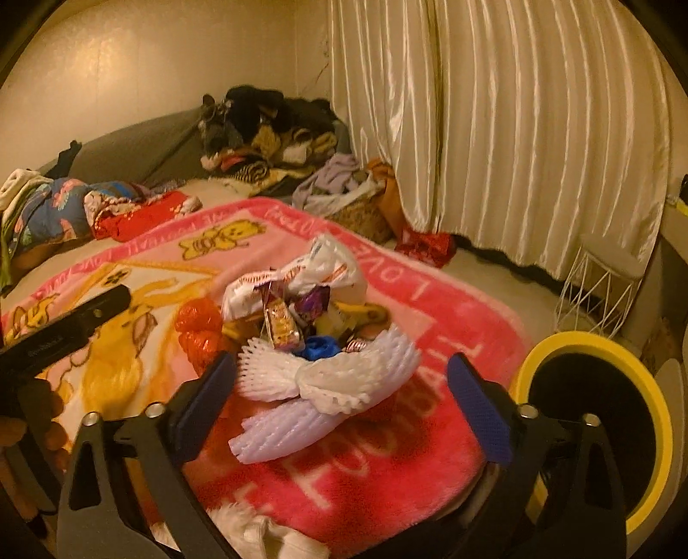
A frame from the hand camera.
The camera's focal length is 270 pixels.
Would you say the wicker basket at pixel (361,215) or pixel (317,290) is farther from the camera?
The wicker basket at pixel (361,215), it's more distant.
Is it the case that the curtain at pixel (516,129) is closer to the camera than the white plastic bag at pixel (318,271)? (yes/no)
no
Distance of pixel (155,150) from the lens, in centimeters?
Somewhere near 144.9 centimeters.
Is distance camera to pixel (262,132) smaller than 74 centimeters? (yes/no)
no
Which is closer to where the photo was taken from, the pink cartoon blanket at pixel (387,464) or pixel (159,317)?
The pink cartoon blanket at pixel (387,464) is nearer the lens.
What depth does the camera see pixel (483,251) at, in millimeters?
Approximately 1401 millimeters.
